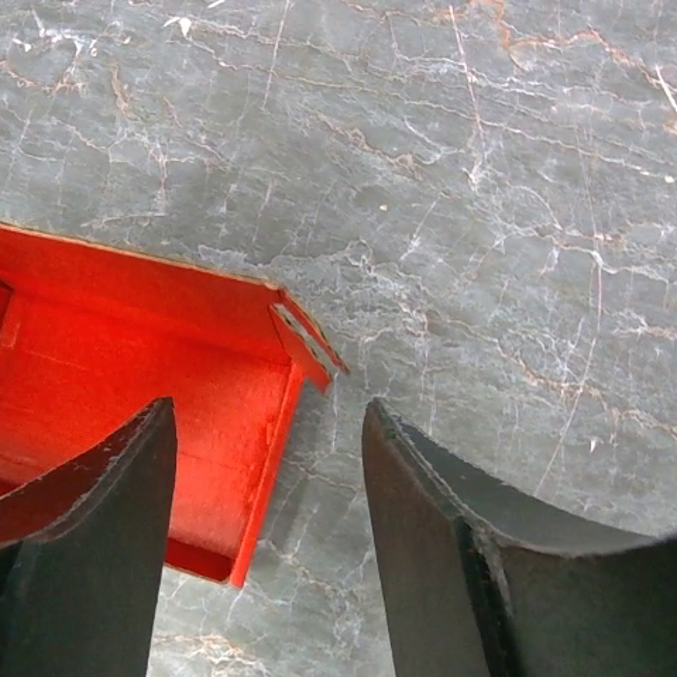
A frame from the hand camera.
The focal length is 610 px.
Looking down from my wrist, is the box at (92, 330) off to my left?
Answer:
yes
